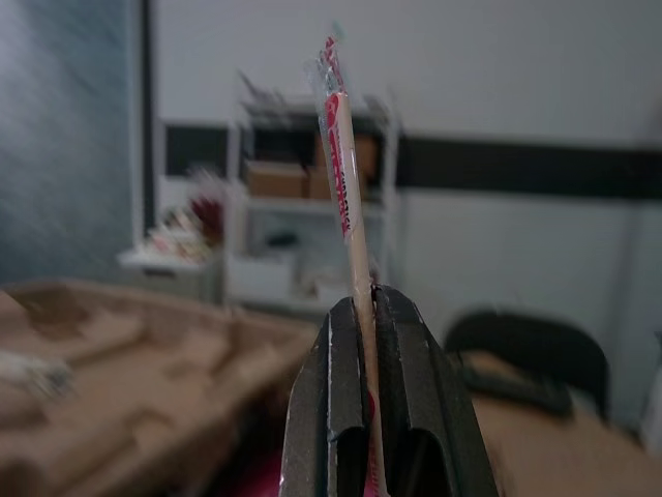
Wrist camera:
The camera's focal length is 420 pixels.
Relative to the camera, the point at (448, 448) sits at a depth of 65mm.
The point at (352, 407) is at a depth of 67mm.
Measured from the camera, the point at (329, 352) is 77mm away.
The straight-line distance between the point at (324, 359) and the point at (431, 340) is 23mm.
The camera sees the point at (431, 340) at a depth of 85mm.
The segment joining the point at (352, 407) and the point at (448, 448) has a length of 16mm.
